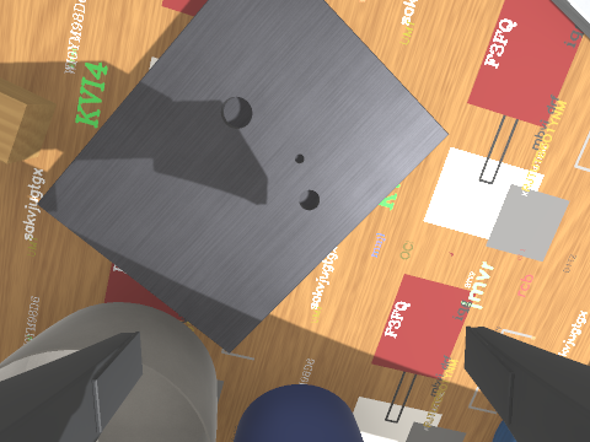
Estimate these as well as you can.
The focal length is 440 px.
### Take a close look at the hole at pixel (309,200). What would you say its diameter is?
0.011 meters.

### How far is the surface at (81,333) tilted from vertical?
4 deg.

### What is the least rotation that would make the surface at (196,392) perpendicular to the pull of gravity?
87 deg.

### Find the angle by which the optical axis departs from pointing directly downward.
15 deg.

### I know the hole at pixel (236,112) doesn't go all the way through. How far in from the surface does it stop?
0.012 meters.

